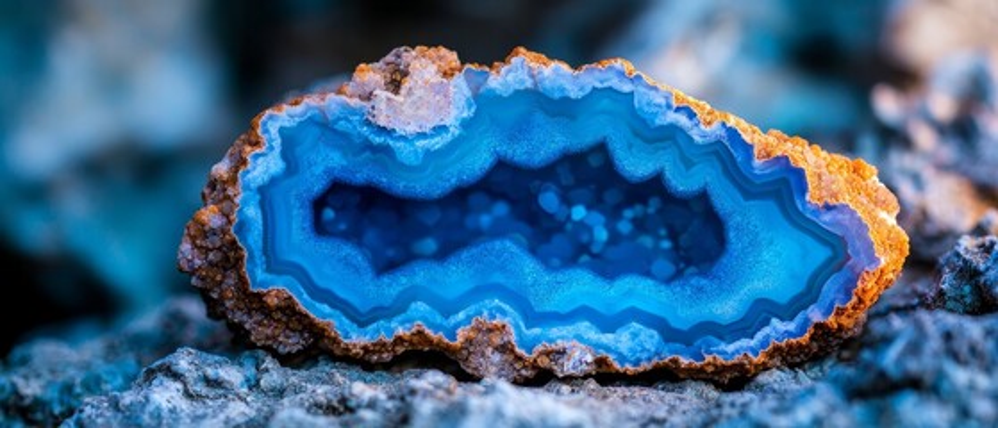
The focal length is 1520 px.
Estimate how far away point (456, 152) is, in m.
0.214
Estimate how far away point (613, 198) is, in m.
0.217
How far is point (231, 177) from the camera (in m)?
0.213
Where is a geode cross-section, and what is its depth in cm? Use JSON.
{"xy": [538, 225], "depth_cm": 21.9}
